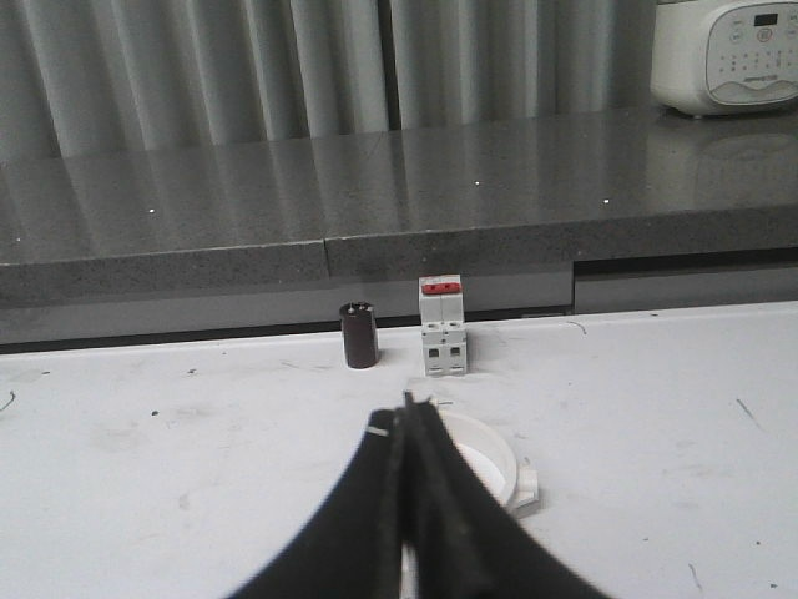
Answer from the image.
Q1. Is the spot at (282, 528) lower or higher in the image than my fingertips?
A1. The spot at (282, 528) is lower in the image.

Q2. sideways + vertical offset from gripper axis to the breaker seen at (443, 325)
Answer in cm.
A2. It's 3.3 cm right and 13.5 cm down.

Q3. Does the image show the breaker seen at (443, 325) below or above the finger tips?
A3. The breaker seen at (443, 325) appears above the finger tips in the image.

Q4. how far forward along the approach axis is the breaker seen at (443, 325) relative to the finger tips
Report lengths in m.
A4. Roughly 0.359 m ahead of the tips.

